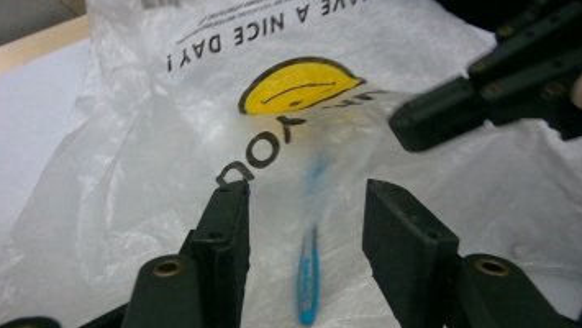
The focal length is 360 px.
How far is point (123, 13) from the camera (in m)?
0.320
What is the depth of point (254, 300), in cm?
22.0
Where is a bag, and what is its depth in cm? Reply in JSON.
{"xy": [177, 110], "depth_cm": 32.6}
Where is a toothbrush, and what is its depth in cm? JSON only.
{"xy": [309, 258], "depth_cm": 23.8}
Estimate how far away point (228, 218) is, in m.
0.085
